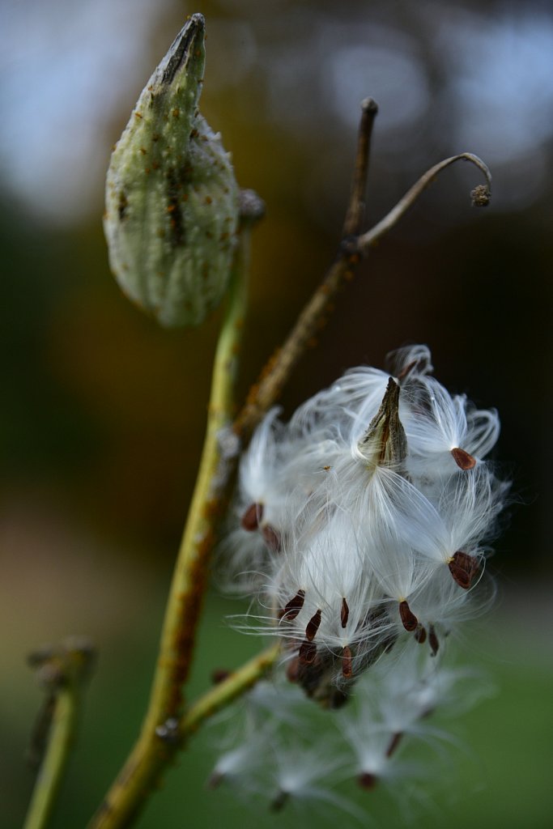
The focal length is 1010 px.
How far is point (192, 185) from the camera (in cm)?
28.1
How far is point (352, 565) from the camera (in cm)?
27.2
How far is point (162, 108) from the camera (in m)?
0.265
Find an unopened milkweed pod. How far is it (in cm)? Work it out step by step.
Location: (171, 193)
Endpoints: (171, 325), (191, 16)
Size in the image = √((191 - 171)² + (325 - 16)²) = 310 px
True size ≈ 8.7 cm
Distance from the camera = focal length · true size / size in the image = 1010 · 8.7 / 310 = 28.3 cm
